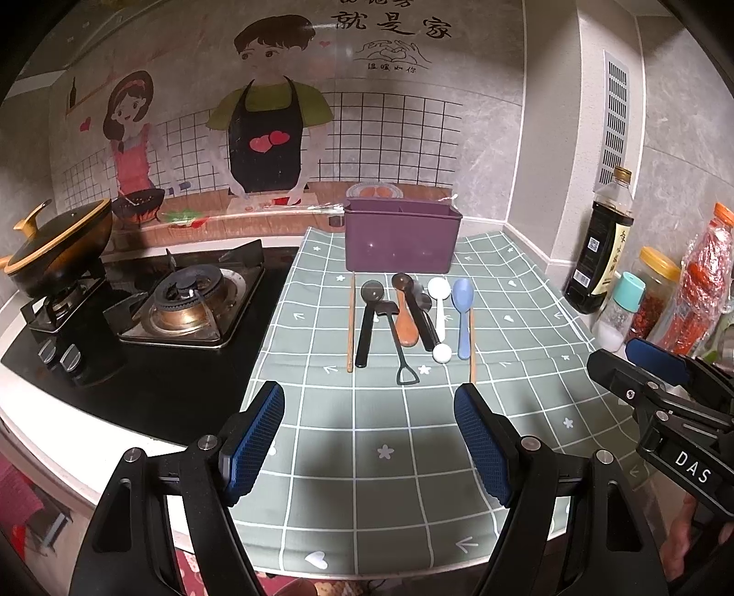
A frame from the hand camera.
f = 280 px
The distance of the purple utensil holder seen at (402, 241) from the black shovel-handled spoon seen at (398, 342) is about 18.1 centimeters.
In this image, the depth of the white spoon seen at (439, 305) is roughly 38.1 centimeters.
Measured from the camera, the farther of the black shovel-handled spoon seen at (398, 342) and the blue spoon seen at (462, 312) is the blue spoon.
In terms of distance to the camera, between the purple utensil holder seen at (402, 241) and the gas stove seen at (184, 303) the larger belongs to the purple utensil holder.
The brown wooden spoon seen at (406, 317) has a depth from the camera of 36.6 centimeters.
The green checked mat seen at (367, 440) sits 22.7 centimeters from the camera.
